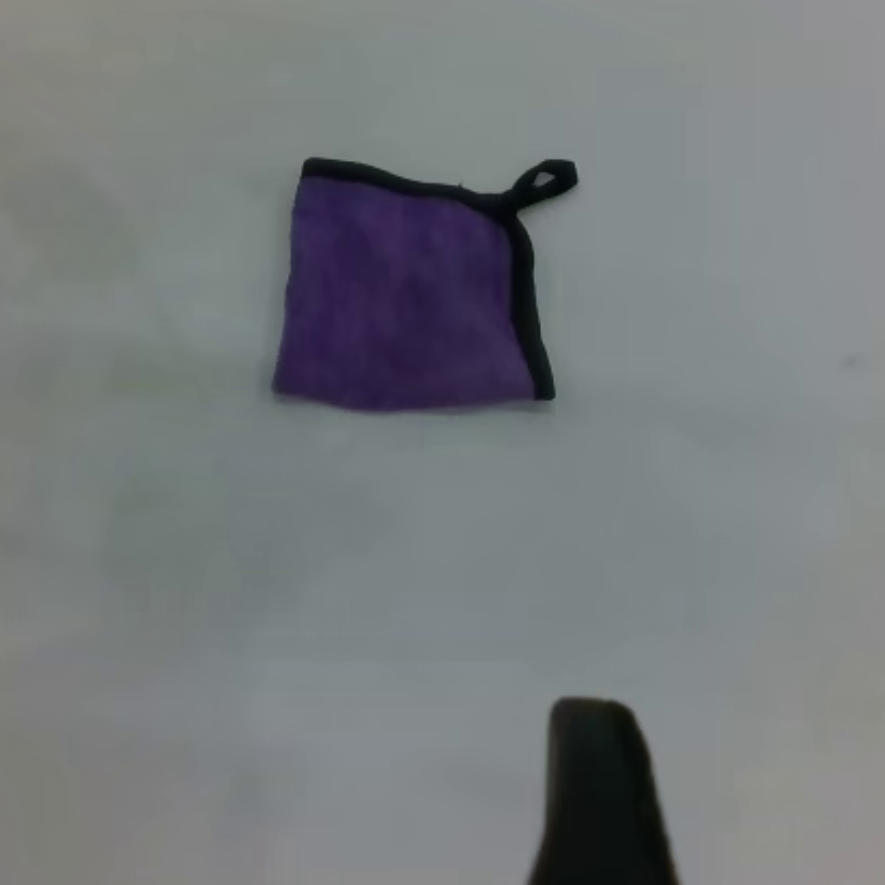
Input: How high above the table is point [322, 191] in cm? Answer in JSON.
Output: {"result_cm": 1.5}
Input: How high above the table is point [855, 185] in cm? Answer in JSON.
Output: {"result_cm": 0.0}
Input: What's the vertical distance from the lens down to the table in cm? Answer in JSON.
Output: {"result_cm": 46.6}
